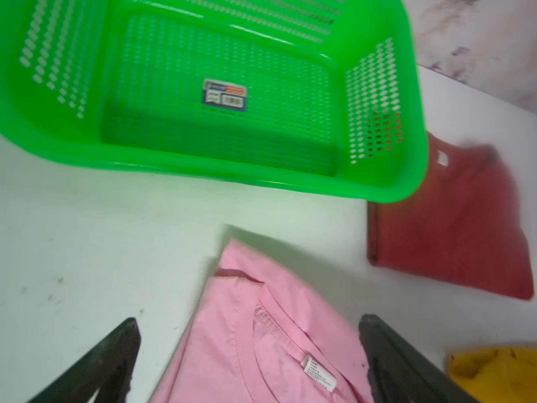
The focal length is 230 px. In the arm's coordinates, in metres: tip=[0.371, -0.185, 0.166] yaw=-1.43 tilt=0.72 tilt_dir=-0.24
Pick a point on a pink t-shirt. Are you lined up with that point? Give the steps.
Pink t-shirt: pixel (257, 349)
Going straight down, the gripper lands at: (209, 279)
Error right in the picture ≈ 0.050 m
Error up in the picture ≈ -0.067 m
Picture right, in the arm's axes = (cos(yaw), sin(yaw)) = (cos(-1.43), sin(-1.43)) = (0.140, -0.990)
Picture up, in the arm's axes = (-sin(yaw), cos(yaw)) = (0.990, 0.140)
Move = error right × picture right + error up × picture up = 0.050 × (0.140, -0.990) + (-0.067) × (0.990, 0.140) = (-0.059, -0.059) m
New position = tip + move = (0.371, -0.185) + (-0.059, -0.059) = (0.312, -0.244) m
Length of the move = √((-0.059)² + (-0.059)²) = 0.083 m
Lined up (within 0.02 m)? 0.083 ≥ 0.02, so no
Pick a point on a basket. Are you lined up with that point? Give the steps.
Basket: pixel (213, 170)
Going straight down, the gripper lands at: (209, 279)
Error right in the picture ≈ -0.009 m
Error up in the picture ≈ 0.084 m
Picture right, in the arm's axes = (cos(yaw), sin(yaw)) = (cos(-1.43), sin(-1.43)) = (0.140, -0.990)
Picture up, in the arm's axes = (-sin(yaw), cos(yaw)) = (0.990, 0.140)
Move = error right × picture right + error up × picture up = -0.009 × (0.140, -0.990) + 0.084 × (0.990, 0.140) = (0.082, 0.021) m
New position = tip + move = (0.371, -0.185) + (0.082, 0.021) = (0.453, -0.164) m
Length of the move = √(0.082² + 0.021²) = 0.085 m
Lined up (within 0.02 m)? 0.085 ≥ 0.02, so no
